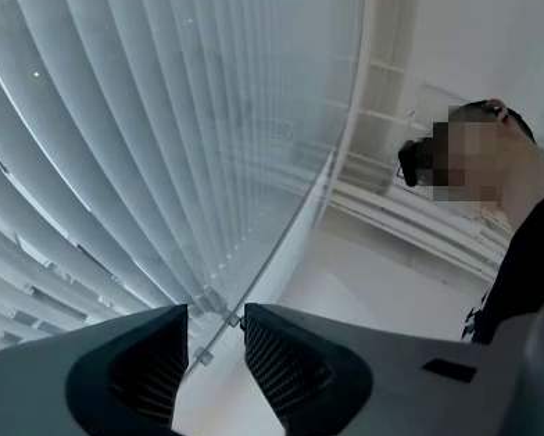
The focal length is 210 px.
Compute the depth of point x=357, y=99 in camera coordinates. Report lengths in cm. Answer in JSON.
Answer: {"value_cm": 108.9}
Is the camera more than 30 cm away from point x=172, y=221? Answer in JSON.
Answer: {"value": false}
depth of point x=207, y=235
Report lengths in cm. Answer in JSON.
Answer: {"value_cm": 26.6}
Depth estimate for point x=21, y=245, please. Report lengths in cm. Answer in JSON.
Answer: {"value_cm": 6.9}
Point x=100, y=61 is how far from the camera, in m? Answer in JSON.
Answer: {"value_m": 0.072}
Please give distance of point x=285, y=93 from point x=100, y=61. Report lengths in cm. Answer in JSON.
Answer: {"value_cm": 28.5}
